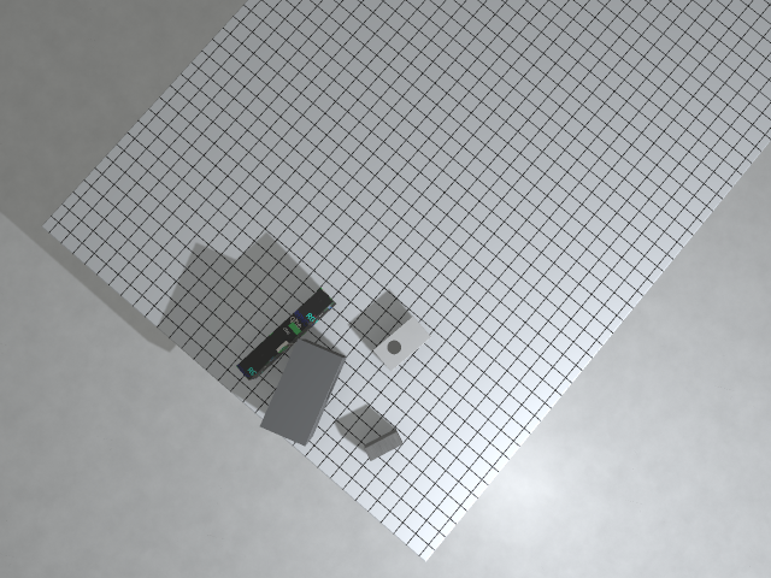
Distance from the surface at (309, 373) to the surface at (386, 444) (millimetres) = 167
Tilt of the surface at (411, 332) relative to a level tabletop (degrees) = 0
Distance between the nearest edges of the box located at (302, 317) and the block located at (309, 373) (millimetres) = 8
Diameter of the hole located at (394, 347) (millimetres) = 22
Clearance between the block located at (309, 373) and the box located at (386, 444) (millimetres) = 79
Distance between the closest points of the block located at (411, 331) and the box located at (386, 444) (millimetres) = 89
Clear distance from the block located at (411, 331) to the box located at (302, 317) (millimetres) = 93
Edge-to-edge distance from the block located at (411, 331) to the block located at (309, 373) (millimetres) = 43
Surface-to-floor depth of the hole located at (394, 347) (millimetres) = 14
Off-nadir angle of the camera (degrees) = 5
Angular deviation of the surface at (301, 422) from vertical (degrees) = 90
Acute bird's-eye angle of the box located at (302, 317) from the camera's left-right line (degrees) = 43
